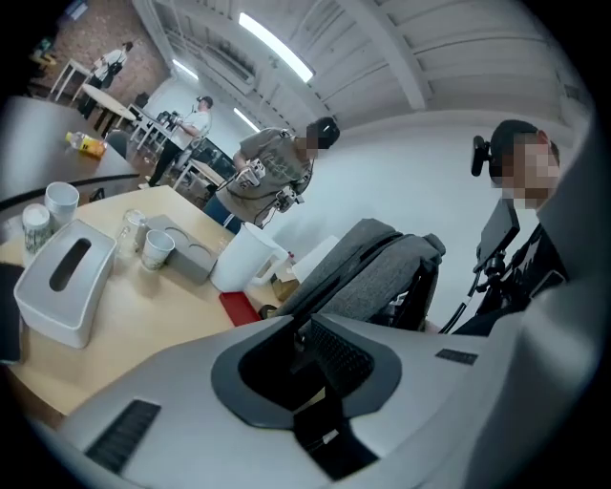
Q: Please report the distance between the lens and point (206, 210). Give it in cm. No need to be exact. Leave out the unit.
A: 93
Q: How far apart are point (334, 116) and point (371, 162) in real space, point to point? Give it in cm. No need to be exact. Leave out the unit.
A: 183
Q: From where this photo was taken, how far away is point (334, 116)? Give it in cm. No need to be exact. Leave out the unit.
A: 214
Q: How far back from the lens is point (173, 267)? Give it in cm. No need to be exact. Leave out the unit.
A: 33
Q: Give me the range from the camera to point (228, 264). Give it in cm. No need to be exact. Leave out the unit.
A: 45
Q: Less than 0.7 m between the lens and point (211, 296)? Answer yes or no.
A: Yes
